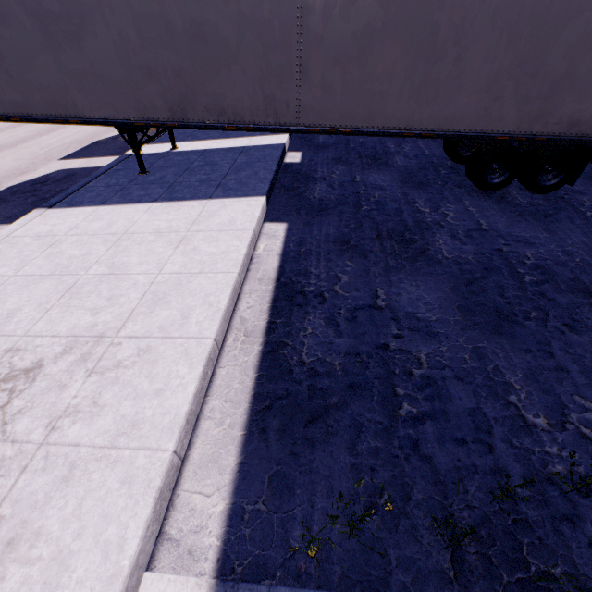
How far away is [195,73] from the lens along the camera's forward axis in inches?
250

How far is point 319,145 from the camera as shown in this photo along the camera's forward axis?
35.2ft

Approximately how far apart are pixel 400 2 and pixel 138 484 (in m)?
8.13

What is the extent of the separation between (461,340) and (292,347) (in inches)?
90.2

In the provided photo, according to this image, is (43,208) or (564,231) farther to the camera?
(43,208)

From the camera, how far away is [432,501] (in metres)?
2.67

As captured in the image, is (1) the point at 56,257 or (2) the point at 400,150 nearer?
(1) the point at 56,257

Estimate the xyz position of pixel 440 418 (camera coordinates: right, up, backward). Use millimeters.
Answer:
(1583, -1340, -3236)

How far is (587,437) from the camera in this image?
10.1ft

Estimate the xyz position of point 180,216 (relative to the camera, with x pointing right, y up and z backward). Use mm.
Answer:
(-2309, 1585, -5934)

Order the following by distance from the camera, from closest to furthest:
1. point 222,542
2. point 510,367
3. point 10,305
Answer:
point 222,542, point 510,367, point 10,305

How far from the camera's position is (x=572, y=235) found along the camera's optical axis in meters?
6.01

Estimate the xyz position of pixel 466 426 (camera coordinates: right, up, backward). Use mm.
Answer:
(1825, -1400, -3166)

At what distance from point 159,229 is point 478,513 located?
6.04m

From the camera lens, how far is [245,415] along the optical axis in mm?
3281

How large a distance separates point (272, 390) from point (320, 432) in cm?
73

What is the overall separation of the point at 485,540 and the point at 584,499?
1.07 m

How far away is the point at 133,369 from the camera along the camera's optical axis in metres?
3.21

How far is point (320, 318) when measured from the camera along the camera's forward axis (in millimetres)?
4363

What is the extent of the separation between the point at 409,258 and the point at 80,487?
5.40 m

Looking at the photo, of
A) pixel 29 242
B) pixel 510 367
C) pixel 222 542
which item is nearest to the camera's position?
pixel 222 542

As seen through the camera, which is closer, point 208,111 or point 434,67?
point 434,67

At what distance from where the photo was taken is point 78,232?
5.77 metres
